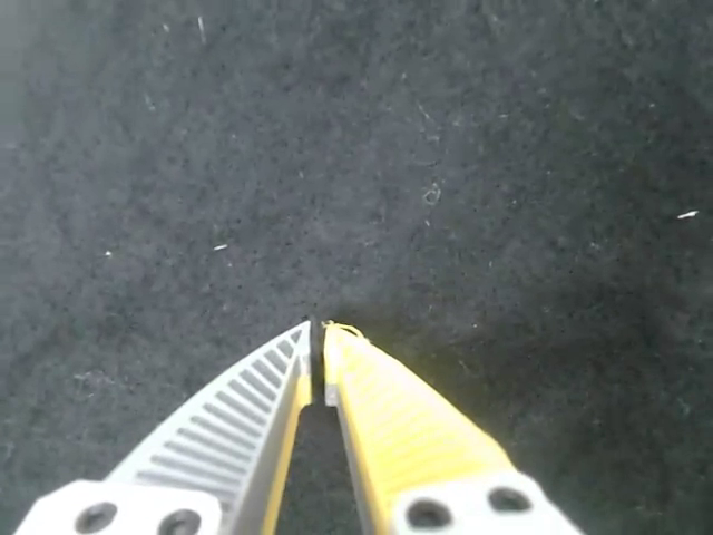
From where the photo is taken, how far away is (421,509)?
0.07m

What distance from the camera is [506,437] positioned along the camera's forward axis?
13.7 cm

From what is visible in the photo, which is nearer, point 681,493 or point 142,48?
point 142,48

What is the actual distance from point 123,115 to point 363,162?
59mm

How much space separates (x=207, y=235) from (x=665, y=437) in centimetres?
13.4

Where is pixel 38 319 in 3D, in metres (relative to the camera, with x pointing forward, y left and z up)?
(0.129, 0.078, -0.015)

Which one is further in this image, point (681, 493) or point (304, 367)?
point (681, 493)

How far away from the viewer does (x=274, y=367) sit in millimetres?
109

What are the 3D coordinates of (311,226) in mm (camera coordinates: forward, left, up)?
(127, 8, 9)

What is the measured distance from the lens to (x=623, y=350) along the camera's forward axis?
0.13 m

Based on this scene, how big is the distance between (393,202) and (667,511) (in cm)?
11.6

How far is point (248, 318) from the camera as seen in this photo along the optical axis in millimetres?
130

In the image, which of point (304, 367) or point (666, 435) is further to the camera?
point (666, 435)

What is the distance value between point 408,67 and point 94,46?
75 millimetres

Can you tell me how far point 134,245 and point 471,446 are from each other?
92 mm

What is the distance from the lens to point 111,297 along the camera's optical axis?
129 millimetres

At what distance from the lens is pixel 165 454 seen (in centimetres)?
8.4

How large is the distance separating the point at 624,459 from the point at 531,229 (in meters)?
0.07

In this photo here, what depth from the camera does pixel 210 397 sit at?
9.9cm

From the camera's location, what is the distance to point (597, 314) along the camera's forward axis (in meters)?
0.13

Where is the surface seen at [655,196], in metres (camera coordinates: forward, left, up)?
(0.129, -0.079, 0.016)
